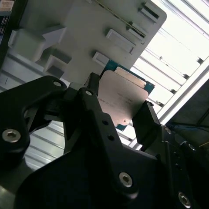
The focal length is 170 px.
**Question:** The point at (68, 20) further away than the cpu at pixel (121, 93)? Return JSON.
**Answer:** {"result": true}

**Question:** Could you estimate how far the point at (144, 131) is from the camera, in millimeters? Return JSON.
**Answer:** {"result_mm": 131}

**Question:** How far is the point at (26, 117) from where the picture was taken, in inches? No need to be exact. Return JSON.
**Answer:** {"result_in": 3}

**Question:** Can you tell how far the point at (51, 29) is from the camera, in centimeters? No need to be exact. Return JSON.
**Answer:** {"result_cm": 26}

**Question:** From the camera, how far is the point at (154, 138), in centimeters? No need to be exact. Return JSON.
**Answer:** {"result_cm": 12}

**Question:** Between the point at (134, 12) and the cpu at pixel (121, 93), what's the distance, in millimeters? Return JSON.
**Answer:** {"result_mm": 218}

